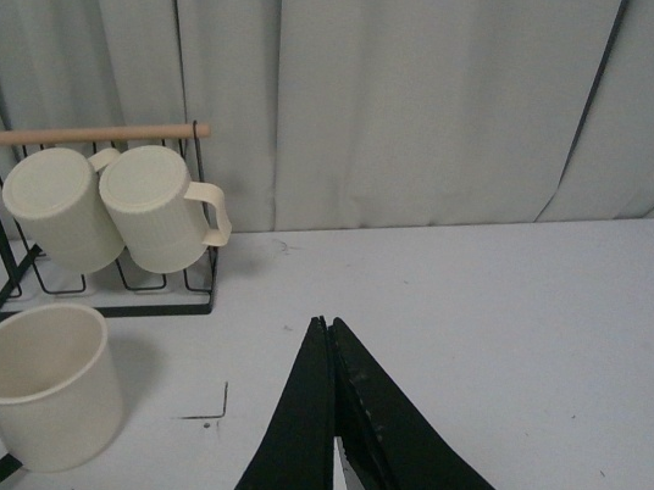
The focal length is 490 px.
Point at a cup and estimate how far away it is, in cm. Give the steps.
Location: (40, 376)
Edge pixels: (4, 322), (43, 471)
Apparent span = √((43 - 4)² + (471 - 322)²) = 154 px
True span ≈ 10.9 cm
Distance from the camera = focal length × true span / apparent span = 490 × 10.9 / 154 = 34.7 cm
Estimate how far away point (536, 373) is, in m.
0.42
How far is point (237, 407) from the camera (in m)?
0.39
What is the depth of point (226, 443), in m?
0.37
